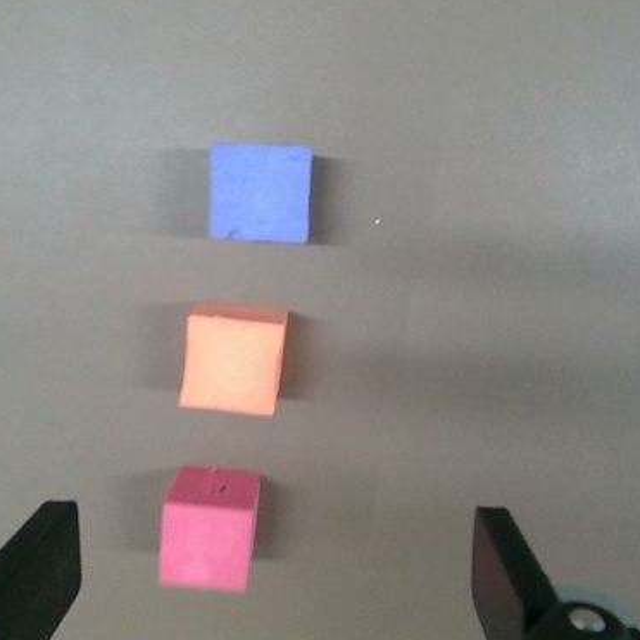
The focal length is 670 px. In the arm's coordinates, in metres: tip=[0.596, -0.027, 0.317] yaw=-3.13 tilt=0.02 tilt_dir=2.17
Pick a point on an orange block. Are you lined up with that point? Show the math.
Orange block: pixel (235, 340)
Spot straight below the gripper: (299, 329)
Error right in the picture ~ -0.040 m
Error up in the picture ~ 0.003 m
Picture right, in the arm's axes = (cos(yaw), sin(yaw)) = (cos(-3.13), sin(-3.13)) = (-1.000, -0.012)
Picture up, in the arm's axes = (-sin(yaw), cos(yaw)) = (0.012, -1.000)
Move = error right * picture right + error up * picture up = -0.040 * (-1.000, -0.012) + 0.003 * (0.012, -1.000) = (0.040, -0.003) m
New position = tip + move = (0.596, -0.027) + (0.040, -0.003) = (0.636, -0.030) m
Length of the move = sqrt(0.040**2 + (-0.003)**2) = 0.040 m
Lined up (within 0.02 m)? 0.040 >= 0.02, so no
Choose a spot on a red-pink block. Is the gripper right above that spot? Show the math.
Red-pink block: pixel (207, 521)
Spot straight below the gripper: (299, 329)
Error right in the picture ~ -0.062 m
Error up in the picture ~ -0.120 m
Picture right, in the arm's axes = (cos(yaw), sin(yaw)) = (cos(-3.13), sin(-3.13)) = (-1.000, -0.012)
Picture up, in the arm's axes = (-sin(yaw), cos(yaw)) = (0.012, -1.000)
Move = error right * picture right + error up * picture up = -0.062 * (-1.000, -0.012) + (-0.120) * (0.012, -1.000) = (0.061, 0.121) m
New position = tip + move = (0.596, -0.027) + (0.061, 0.121) = (0.657, 0.094) m
Length of the move = sqrt(0.061**2 + 0.121**2) = 0.136 m
Lined up (within 0.02 m)? 0.136 >= 0.02, so no
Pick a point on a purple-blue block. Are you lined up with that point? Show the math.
Purple-blue block: pixel (257, 180)
Spot straight below the gripper: (299, 329)
Error right in the picture ~ -0.022 m
Error up in the picture ~ 0.103 m
Picture right, in the arm's axes = (cos(yaw), sin(yaw)) = (cos(-3.13), sin(-3.13)) = (-1.000, -0.012)
Picture up, in the arm's axes = (-sin(yaw), cos(yaw)) = (0.012, -1.000)
Move = error right * picture right + error up * picture up = -0.022 * (-1.000, -0.012) + 0.103 * (0.012, -1.000) = (0.023, -0.103) m
New position = tip + move = (0.596, -0.027) + (0.023, -0.103) = (0.619, -0.130) m
Length of the move = sqrt(0.023**2 + (-0.103)**2) = 0.106 m
Lined up (within 0.02 m)? 0.106 >= 0.02, so no
